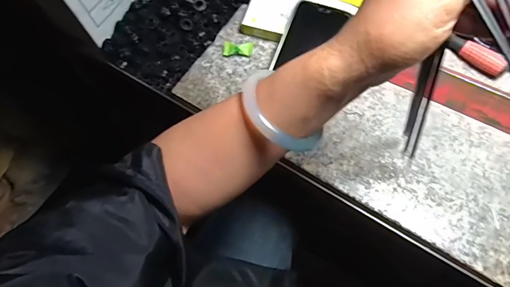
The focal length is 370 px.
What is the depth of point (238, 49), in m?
0.464
